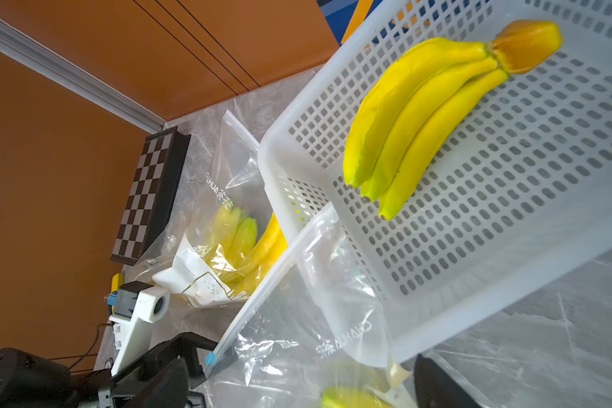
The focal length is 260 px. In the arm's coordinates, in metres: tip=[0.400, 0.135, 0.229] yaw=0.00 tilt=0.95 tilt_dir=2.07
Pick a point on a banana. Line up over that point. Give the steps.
Banana: at (444, 84)
Spot straight below the gripper: (391, 349)
Error right in the picture: about 0.063 m
Error up in the picture: about 0.221 m
Picture right, in the arm's axes = (cos(yaw), sin(yaw)) = (cos(0.00), sin(0.00)) = (1.000, 0.000)
Picture up, in the arm's axes = (-sin(yaw), cos(yaw)) = (0.000, 1.000)
Move = error right * picture right + error up * picture up = 0.063 * (1.000, 0.000) + 0.221 * (0.000, 1.000) = (0.063, 0.221) m
New position = tip + move = (0.400, 0.135) + (0.063, 0.221) = (0.463, 0.356) m
Distance to move = sqrt(0.063^2 + 0.221^2) = 0.230 m
Lined up before moving (within 0.02 m)? 0.230 >= 0.02, so no
